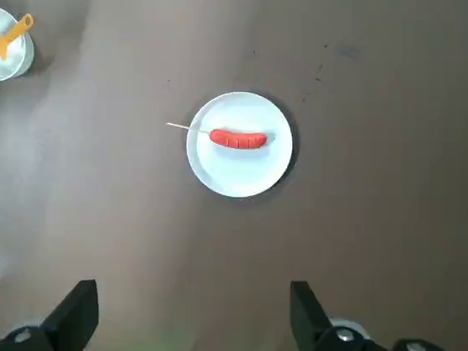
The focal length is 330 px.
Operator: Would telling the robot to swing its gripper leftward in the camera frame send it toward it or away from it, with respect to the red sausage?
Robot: away from it
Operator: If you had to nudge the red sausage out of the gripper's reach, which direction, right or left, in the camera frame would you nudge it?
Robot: right
